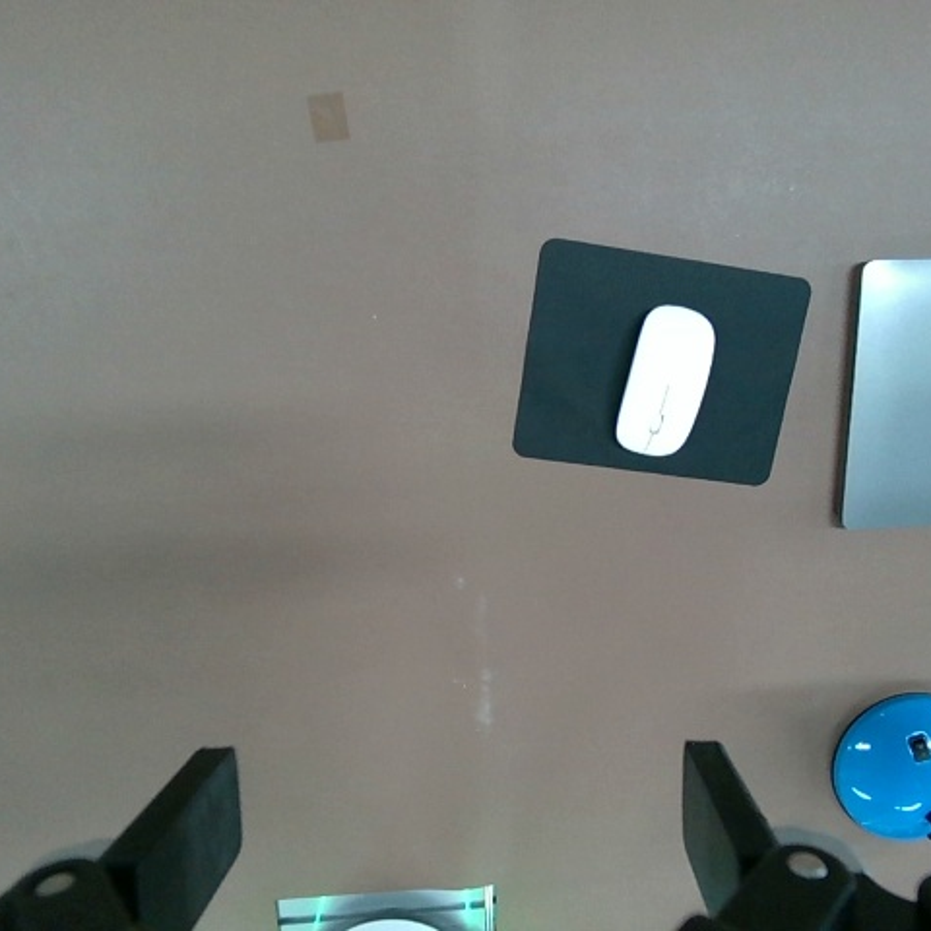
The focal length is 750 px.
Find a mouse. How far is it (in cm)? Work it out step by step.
Position in the image: (672, 363)
Edges: (648, 454), (686, 308)
Apparent size = sqrt((686 - 648)^2 + (454 - 308)^2) = 151 px
True size ≈ 11.2 cm
Distance from the camera = focal length * true size / apparent size = 750 * 11.2 / 151 = 55.6 cm
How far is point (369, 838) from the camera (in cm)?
65.3
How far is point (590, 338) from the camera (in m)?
0.557
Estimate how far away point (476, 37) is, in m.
0.501
